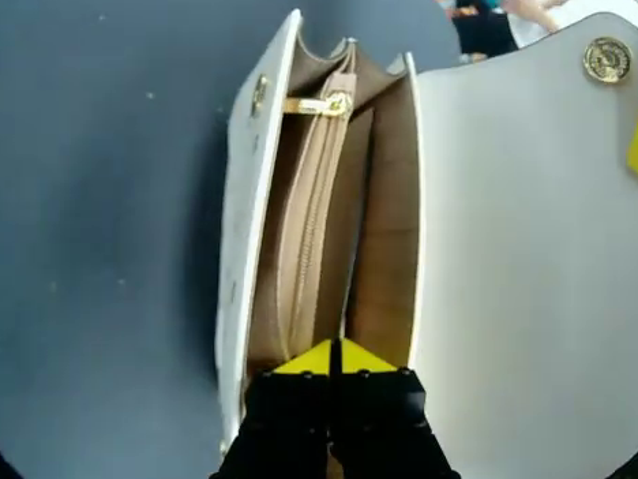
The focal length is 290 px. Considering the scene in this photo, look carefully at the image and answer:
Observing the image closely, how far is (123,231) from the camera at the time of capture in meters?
0.14

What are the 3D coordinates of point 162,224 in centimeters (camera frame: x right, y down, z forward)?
(-9.7, -0.9, 16.0)

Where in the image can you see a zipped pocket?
[308,236]

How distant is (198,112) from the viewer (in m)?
0.17

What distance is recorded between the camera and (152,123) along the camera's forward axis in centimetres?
14.8

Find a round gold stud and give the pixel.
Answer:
[607, 57]

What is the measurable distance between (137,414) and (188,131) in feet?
0.64

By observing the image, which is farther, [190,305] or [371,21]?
[371,21]

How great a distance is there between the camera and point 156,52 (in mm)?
140

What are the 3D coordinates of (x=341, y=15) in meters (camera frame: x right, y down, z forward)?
(0.021, -0.241, 0.244)

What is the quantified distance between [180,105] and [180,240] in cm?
8.8

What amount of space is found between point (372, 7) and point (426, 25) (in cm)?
16.1

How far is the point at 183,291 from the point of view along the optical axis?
171mm

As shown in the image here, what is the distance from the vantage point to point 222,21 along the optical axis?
0.17m

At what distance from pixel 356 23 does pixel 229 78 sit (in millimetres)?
184

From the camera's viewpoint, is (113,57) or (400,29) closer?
(113,57)

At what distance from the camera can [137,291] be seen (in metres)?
0.15

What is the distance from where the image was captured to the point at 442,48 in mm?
408

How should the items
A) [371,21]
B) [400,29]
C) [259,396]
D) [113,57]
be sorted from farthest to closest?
1. [400,29]
2. [371,21]
3. [113,57]
4. [259,396]
